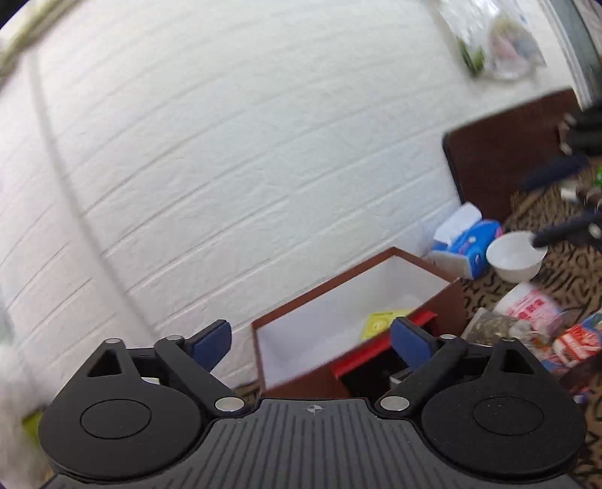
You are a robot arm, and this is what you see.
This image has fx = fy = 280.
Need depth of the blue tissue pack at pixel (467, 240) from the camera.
About 463 millimeters from the camera.
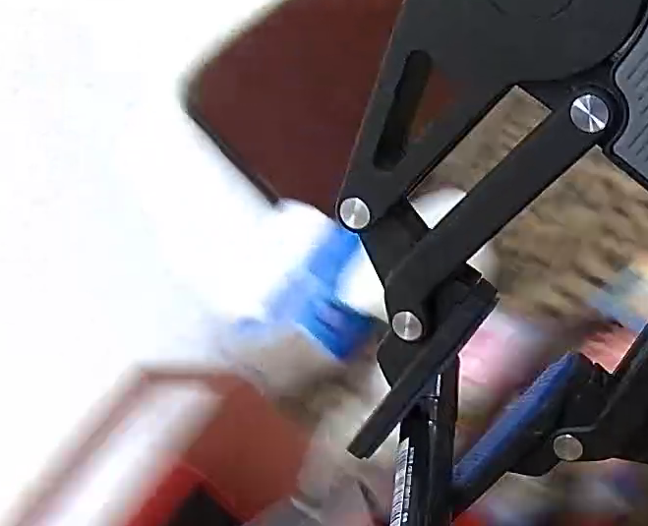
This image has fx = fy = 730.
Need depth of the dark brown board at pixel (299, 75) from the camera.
About 705 millimeters from the camera.
